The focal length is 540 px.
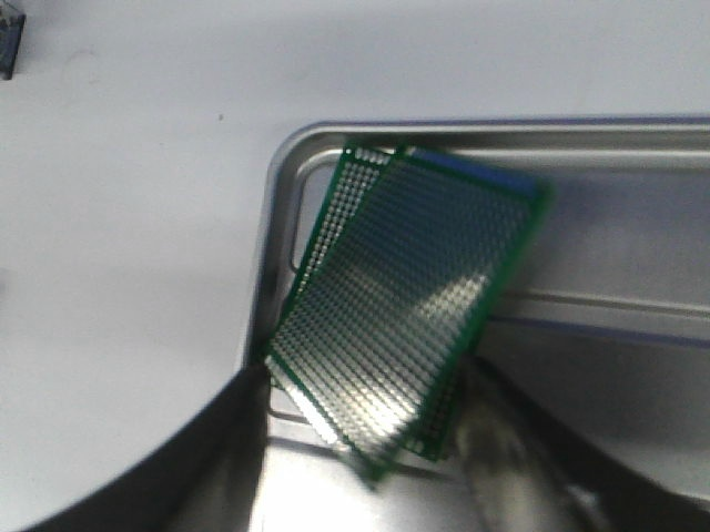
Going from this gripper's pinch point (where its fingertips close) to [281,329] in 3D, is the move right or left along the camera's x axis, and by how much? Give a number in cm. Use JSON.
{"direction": "left", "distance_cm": 2.5}

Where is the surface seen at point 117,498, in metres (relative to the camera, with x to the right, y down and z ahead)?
(-0.030, 0.031, 0.070)

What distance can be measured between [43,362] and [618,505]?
0.664ft

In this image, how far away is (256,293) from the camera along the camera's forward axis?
175 millimetres

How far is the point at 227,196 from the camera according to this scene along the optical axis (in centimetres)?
19.4

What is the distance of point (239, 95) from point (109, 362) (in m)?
0.11

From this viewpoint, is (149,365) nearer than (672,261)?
No

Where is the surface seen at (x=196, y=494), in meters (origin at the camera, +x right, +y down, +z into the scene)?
(-0.021, 0.032, 0.074)

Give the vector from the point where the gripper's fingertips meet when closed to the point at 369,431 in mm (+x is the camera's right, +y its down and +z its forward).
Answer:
(2, 17, 34)

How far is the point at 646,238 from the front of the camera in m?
0.14

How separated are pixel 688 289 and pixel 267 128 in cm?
13.9

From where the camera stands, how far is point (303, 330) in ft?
0.55

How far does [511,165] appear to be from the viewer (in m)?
0.16

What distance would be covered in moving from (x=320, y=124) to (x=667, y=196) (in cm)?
10.3

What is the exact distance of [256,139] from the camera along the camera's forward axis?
0.20 m

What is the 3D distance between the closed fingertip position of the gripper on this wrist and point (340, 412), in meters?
0.04

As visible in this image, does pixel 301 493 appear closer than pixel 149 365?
Yes

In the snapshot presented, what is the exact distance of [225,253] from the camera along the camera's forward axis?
0.19 meters

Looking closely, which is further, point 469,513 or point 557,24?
point 557,24

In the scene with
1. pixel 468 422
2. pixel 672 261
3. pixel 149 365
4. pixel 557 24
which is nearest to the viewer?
pixel 468 422

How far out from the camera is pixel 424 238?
160 millimetres

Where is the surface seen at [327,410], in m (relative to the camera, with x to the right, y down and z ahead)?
(-0.007, 0.045, 0.156)

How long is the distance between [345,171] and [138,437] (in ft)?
0.37

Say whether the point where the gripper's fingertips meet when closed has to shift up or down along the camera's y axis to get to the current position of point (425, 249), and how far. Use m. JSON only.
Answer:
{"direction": "up", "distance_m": 0.033}

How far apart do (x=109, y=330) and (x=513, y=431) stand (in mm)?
160

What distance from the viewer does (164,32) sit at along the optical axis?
22.0 centimetres

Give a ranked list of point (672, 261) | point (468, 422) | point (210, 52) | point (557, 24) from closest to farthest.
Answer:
point (468, 422) < point (672, 261) < point (557, 24) < point (210, 52)
